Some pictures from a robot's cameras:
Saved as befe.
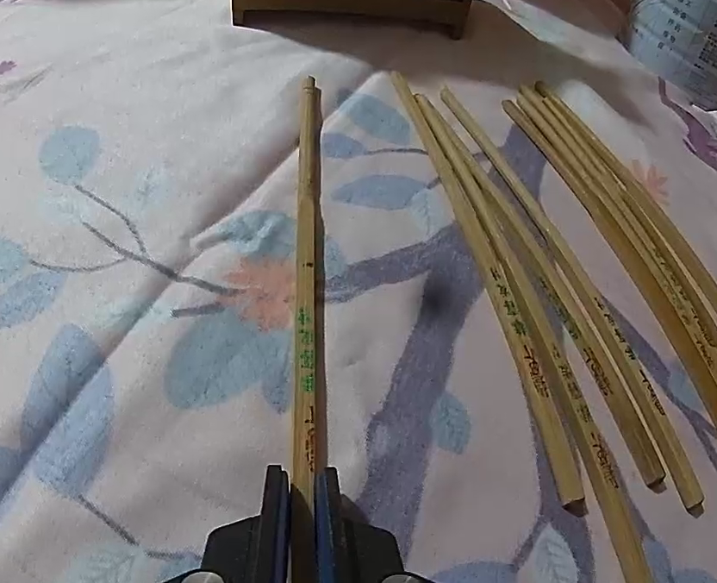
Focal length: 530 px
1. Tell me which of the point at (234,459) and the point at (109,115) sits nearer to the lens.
point at (234,459)
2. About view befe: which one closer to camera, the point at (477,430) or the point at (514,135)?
point at (477,430)
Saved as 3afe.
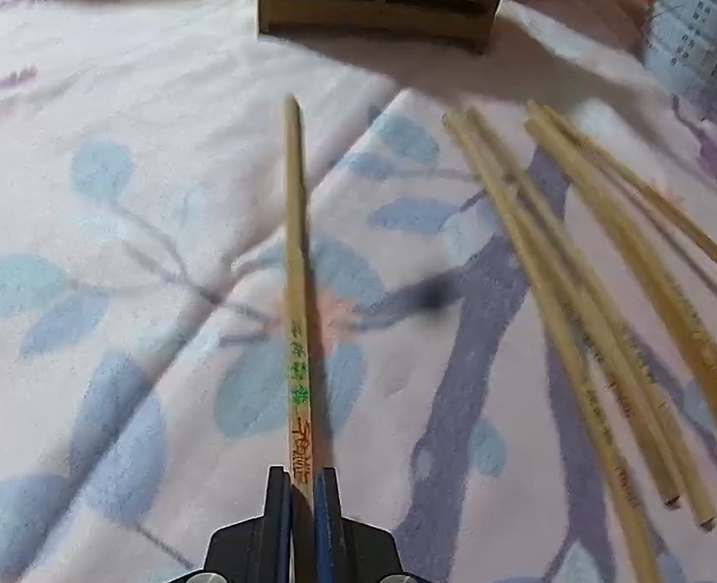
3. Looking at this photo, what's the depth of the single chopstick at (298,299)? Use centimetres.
16.8
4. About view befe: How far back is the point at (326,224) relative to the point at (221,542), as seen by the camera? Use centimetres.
9.3
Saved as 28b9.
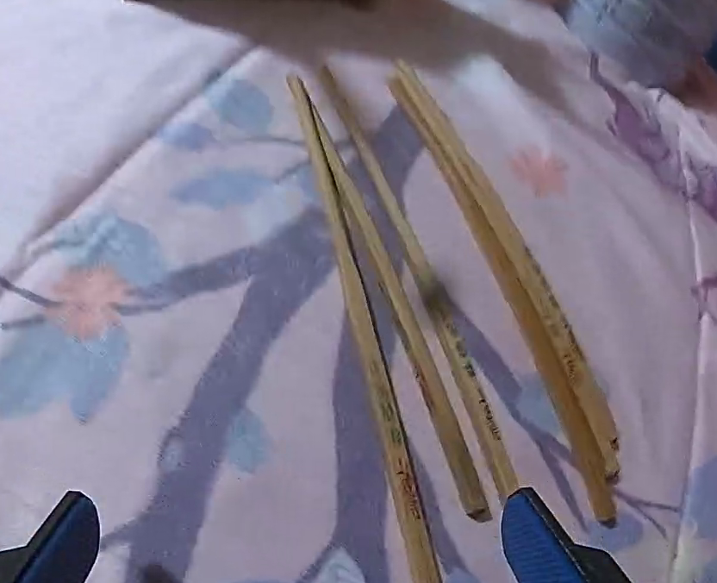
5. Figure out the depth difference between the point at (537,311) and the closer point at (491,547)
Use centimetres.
4.9
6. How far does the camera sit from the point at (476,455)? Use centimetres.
15.7
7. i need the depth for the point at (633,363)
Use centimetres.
19.6
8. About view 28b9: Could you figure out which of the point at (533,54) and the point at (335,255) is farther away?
point at (533,54)
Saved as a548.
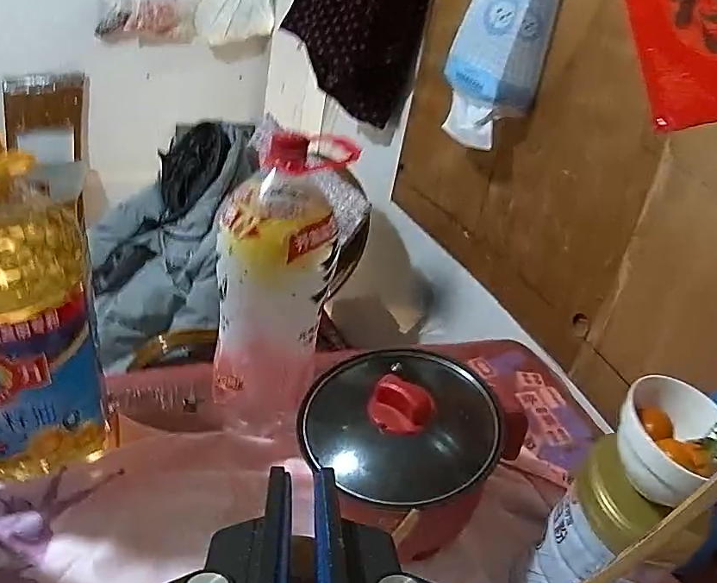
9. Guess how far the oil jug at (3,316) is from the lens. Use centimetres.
31.3
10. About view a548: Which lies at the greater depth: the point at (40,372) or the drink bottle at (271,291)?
drink bottle at (271,291)
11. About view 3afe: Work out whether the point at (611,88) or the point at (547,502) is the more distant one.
point at (611,88)
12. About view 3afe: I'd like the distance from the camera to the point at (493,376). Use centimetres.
16.5
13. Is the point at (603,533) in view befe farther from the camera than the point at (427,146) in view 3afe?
nope
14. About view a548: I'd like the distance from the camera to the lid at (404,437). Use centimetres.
40.0
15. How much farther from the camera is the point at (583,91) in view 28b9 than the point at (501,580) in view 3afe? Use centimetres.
17.8
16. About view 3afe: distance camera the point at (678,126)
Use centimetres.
32.0
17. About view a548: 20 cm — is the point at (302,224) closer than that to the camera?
nope
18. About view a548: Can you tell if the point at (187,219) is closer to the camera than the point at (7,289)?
nope
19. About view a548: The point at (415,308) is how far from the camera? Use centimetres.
120.9
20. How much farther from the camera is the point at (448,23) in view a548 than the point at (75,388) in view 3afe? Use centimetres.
85.8
